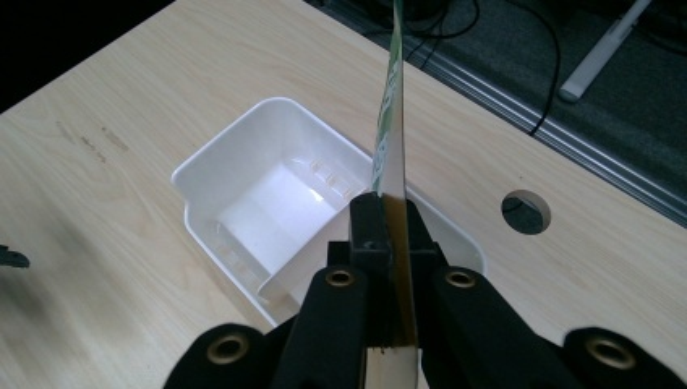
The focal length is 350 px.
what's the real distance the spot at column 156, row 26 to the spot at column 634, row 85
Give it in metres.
roughly 1.488 m
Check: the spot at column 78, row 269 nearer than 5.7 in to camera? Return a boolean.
false
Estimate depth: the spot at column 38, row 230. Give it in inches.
roughly 14.5 in
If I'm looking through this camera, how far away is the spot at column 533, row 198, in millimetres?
roughly 367 mm
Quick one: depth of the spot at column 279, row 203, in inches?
roughly 14.5 in
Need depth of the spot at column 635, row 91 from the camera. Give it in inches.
roughly 47.8 in
